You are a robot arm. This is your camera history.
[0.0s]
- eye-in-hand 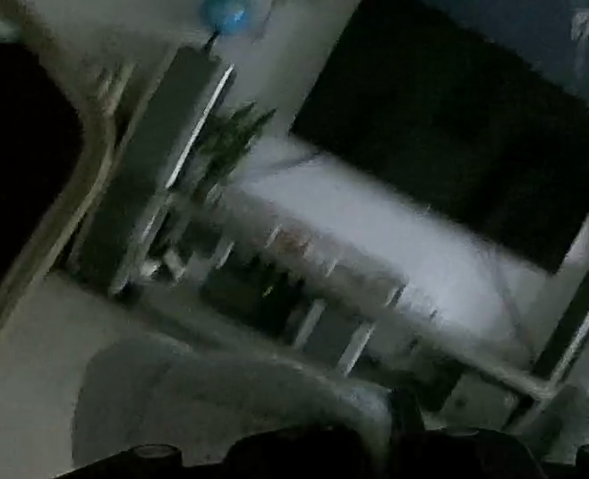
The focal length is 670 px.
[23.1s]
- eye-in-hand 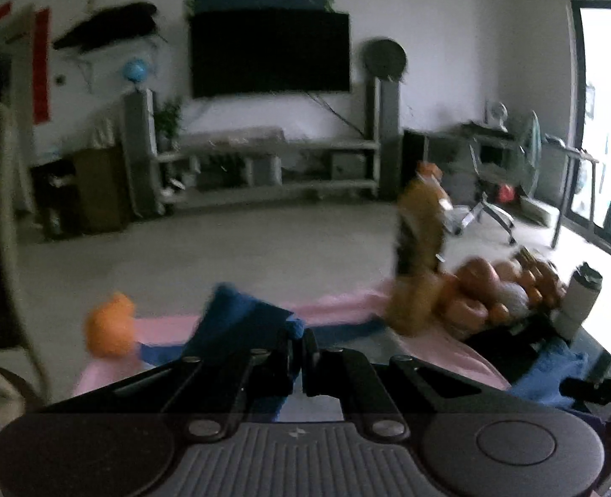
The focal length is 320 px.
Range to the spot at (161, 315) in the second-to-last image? 8.3 feet.
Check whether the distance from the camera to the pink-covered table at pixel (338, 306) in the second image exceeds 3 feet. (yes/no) no
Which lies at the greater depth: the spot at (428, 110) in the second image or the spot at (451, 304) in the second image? The spot at (428, 110) in the second image is further away.
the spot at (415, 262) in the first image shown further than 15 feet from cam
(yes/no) no
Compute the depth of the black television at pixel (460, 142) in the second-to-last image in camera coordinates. 8.1 feet or so.
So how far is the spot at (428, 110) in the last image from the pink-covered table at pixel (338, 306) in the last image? Approximately 7.8 feet.
